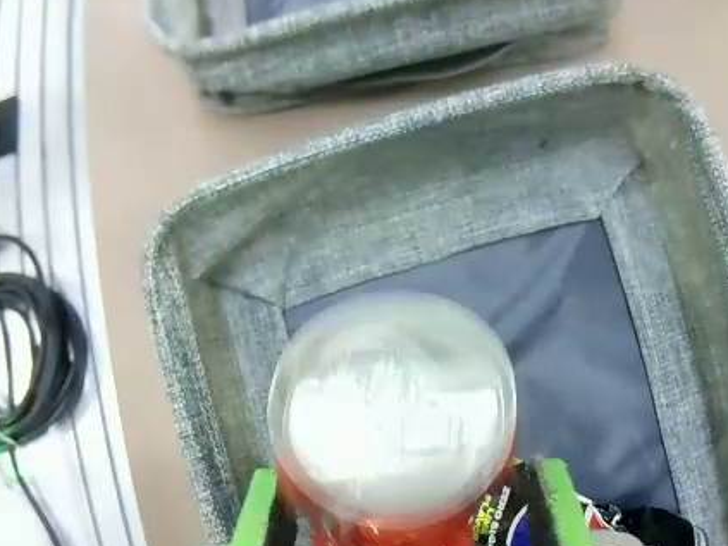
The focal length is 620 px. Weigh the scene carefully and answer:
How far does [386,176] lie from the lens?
0.265 metres

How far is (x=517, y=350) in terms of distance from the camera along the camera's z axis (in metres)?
0.280

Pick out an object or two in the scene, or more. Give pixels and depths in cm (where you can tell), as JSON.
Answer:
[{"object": "dark can", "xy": [608, 524]}, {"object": "red can", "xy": [389, 407], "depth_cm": 13.0}]

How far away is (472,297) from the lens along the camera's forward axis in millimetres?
284

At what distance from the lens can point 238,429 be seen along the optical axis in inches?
10.78

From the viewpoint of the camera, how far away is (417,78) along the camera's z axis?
1.002ft

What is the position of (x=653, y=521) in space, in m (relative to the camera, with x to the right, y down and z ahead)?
(0.127, 0.107, 0.238)

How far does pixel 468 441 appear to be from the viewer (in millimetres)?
126

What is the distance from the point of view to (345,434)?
0.422 ft

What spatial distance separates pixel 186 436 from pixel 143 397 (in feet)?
0.343

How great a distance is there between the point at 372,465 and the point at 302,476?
1.6 centimetres

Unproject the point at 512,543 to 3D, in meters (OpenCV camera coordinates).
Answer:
(0.058, 0.106, 0.225)

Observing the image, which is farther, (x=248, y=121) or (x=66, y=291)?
(x=66, y=291)

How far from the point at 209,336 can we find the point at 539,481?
19.3cm

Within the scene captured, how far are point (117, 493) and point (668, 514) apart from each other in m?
0.401

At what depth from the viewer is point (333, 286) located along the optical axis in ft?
0.948

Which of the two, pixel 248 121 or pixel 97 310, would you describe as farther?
pixel 97 310

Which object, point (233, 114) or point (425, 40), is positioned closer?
point (425, 40)
